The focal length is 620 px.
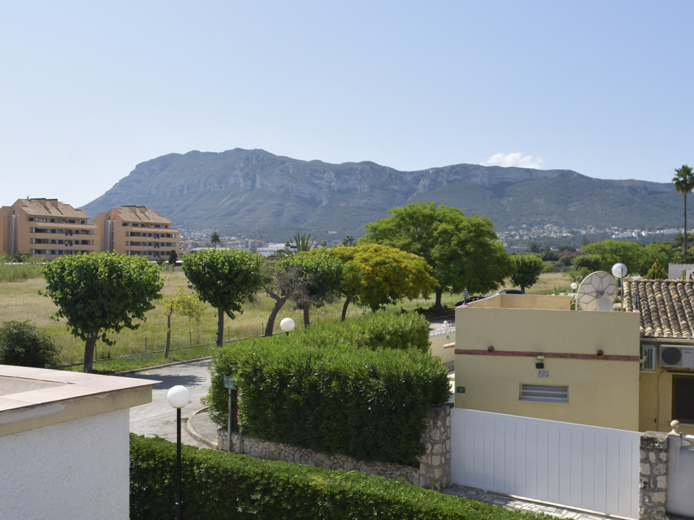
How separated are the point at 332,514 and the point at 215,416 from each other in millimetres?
6485

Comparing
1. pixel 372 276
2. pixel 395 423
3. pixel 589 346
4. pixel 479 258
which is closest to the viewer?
pixel 395 423

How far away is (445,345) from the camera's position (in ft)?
77.9

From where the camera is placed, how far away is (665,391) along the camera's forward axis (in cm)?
1436

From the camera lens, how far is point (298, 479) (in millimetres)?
8854

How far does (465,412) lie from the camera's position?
11601mm

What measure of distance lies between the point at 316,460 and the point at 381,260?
2800 cm

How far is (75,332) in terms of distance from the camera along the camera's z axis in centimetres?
2426

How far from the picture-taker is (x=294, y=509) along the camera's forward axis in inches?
345

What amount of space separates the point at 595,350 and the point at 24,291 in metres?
49.0

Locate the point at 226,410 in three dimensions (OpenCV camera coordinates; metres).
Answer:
(-2.74, 3.44, 14.09)

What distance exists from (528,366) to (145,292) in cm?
1605

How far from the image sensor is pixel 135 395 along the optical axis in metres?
5.08

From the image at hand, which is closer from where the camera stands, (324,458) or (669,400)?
(324,458)

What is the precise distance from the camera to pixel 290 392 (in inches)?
483

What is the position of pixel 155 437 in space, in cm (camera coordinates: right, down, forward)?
(-343, 321, 1115)

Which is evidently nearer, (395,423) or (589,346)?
(395,423)

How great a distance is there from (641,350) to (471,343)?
12.6ft

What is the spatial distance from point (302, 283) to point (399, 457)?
22969mm

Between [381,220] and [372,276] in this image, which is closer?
[372,276]

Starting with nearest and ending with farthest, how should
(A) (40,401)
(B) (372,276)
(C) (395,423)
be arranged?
(A) (40,401), (C) (395,423), (B) (372,276)

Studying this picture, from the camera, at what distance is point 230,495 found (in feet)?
30.6

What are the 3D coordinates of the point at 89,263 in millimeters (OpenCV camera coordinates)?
(-10022, 127, 24162)
